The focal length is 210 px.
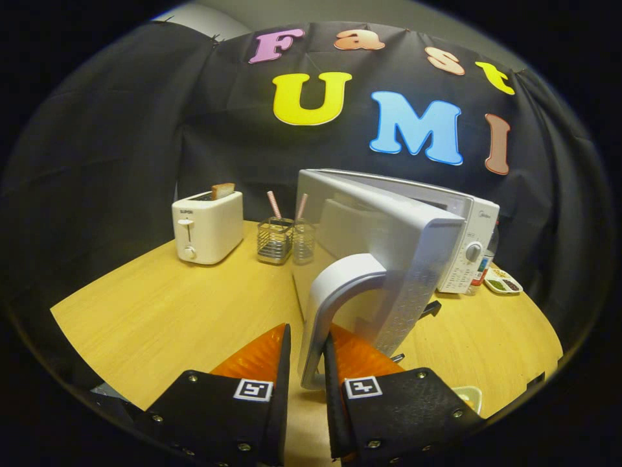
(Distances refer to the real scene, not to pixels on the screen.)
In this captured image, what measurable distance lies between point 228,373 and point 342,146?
772 mm

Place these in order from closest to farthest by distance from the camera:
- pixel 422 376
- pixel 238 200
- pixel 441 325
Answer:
pixel 422 376 → pixel 441 325 → pixel 238 200

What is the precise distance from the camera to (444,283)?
37.9 cm

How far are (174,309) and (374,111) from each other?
0.87m

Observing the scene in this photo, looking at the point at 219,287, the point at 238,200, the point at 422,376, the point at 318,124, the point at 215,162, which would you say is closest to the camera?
the point at 422,376

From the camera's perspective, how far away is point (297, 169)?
0.76m

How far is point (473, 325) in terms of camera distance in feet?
0.94

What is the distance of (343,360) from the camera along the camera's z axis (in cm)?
9.1

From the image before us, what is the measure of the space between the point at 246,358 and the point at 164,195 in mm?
981

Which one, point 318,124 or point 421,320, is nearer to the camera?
point 421,320

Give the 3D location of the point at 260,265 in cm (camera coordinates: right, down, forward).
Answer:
(-12.2, 8.9, 50.1)

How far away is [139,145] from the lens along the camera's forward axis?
0.56m

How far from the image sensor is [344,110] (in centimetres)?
64.7

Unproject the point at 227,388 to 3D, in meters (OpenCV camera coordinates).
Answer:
(-0.033, 0.071, 0.057)

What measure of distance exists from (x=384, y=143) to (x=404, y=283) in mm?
713

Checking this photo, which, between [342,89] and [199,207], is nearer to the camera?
[199,207]

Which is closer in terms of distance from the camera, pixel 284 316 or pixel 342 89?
pixel 284 316

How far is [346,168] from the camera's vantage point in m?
0.72

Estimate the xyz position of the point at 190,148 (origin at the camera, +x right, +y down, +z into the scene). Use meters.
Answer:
(-0.548, -0.459, 0.792)

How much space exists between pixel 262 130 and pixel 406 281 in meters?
0.84

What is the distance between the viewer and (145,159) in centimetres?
62.1

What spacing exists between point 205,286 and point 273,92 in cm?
83.8

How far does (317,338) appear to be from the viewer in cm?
11.1
